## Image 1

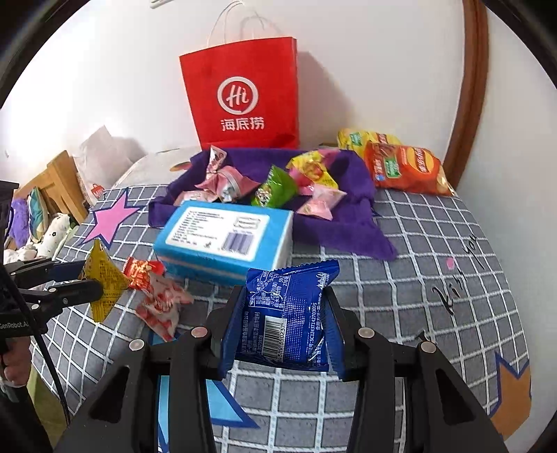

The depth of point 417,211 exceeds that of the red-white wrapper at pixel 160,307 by 4.5 inches.
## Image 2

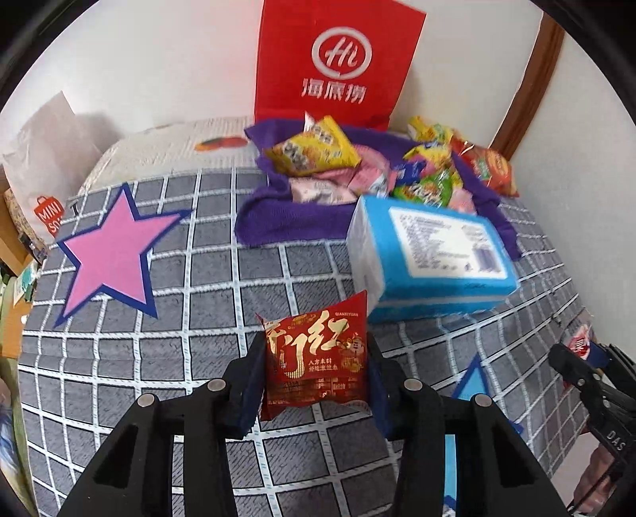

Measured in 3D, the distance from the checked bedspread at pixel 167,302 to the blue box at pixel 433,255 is 8.3 inches.
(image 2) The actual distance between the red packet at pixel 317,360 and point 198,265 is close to 5.9 inches.
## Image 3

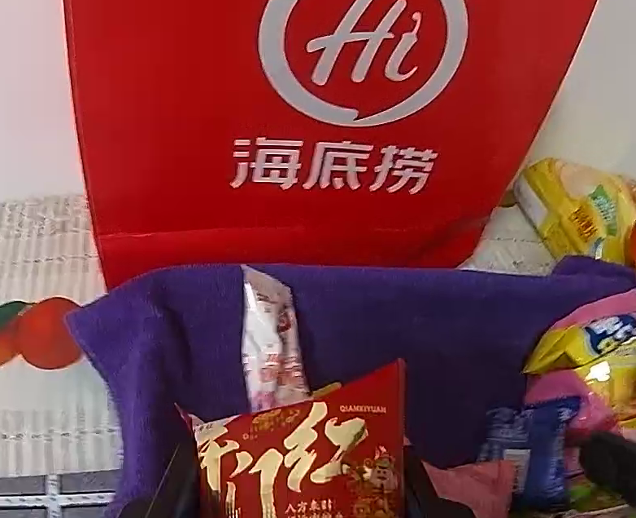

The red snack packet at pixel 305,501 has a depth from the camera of 3.4 inches.
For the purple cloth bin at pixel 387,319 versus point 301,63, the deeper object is the purple cloth bin at pixel 387,319.
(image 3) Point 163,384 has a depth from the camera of 7.7 inches.
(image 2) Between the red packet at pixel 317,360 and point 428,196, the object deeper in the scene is point 428,196.
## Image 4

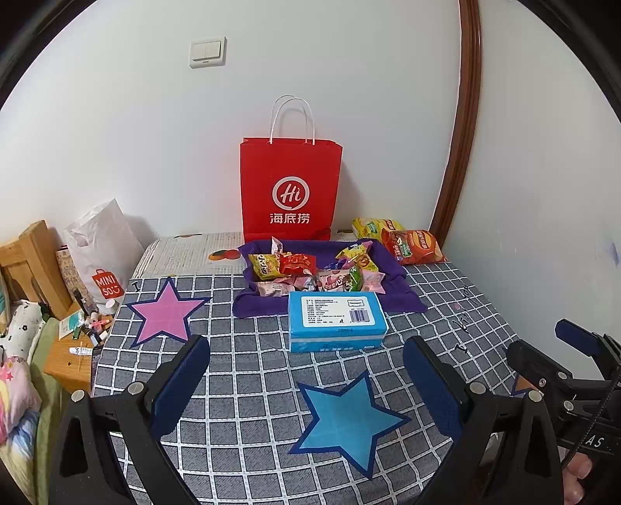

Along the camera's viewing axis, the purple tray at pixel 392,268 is 21.1 inches out.
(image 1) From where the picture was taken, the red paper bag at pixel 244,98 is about 13.9 inches away.
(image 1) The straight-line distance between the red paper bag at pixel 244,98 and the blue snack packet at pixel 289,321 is 16.2 inches.
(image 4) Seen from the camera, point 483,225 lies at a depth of 24.6 inches.
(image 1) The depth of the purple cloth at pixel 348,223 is 10.4 inches.
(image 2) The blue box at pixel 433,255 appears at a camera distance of 6.5 inches.
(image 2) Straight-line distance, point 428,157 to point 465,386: 11.4 inches.
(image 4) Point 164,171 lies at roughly 20.5 inches from the camera.
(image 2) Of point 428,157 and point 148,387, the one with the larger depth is point 428,157.
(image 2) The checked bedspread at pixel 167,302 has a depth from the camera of 6.7 inches.
